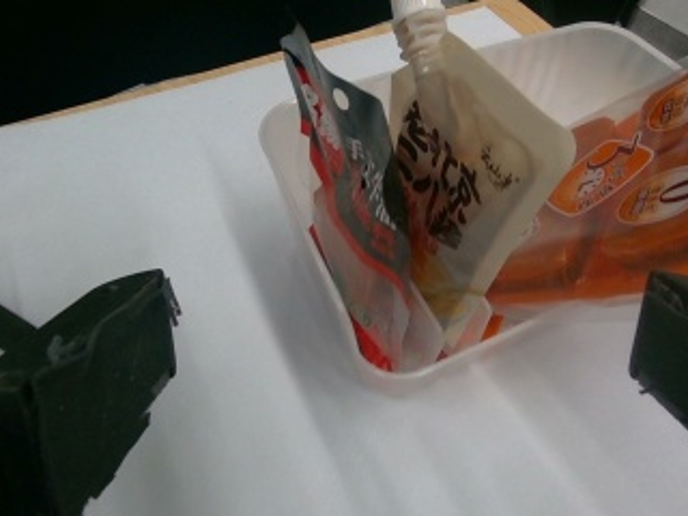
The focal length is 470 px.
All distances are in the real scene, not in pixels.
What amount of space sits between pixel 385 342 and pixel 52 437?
0.171 m

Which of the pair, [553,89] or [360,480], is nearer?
[360,480]

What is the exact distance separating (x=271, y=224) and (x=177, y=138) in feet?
0.373

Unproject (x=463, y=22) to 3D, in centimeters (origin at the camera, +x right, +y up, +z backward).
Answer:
(11.6, 23.0, -44.9)

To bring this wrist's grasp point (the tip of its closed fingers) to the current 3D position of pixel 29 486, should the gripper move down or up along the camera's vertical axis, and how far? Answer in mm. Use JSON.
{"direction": "down", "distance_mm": 21}

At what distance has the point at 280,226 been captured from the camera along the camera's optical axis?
0.308m

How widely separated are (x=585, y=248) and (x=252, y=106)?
0.275 meters

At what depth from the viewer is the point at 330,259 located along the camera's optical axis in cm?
21.6

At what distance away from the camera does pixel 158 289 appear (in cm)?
8.2

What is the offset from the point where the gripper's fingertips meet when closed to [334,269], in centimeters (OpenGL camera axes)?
(-1.7, 0.1, -10.2)

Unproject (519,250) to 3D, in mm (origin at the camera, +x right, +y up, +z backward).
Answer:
(91, 4, -240)

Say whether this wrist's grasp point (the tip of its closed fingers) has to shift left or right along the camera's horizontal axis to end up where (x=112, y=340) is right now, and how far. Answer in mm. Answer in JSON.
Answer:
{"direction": "left", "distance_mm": 47}

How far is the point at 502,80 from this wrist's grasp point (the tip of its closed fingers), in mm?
68

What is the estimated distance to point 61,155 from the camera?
0.348 metres

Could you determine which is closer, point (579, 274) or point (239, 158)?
point (579, 274)

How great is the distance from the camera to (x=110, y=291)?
3.08 inches

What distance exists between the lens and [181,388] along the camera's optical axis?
25.2 cm

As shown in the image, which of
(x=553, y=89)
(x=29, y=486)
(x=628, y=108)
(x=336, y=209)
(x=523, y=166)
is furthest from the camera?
(x=553, y=89)

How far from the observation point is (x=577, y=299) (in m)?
0.209

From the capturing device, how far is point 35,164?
34.3 centimetres

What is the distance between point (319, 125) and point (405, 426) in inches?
6.07

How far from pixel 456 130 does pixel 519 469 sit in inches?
6.72

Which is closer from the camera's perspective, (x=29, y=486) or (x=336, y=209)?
(x=29, y=486)

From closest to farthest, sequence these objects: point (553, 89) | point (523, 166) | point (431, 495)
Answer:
point (523, 166) < point (431, 495) < point (553, 89)

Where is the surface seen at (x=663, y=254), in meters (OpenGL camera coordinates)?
(0.125, 0.001, -0.177)

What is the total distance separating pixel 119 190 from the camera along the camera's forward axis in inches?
12.95

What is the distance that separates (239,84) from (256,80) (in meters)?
0.015
